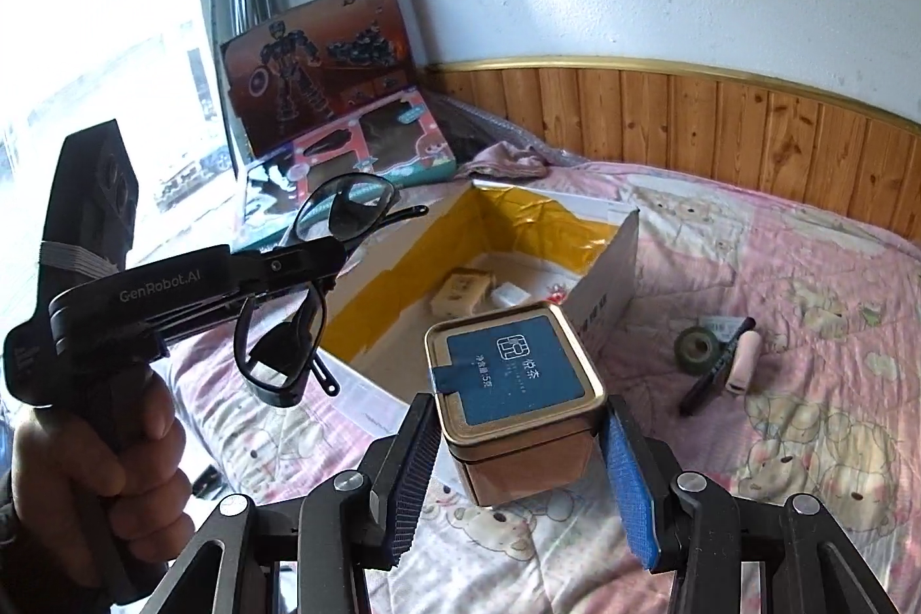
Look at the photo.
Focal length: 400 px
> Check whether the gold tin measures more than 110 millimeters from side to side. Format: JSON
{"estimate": false}
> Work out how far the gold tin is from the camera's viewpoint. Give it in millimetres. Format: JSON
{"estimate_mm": 110}
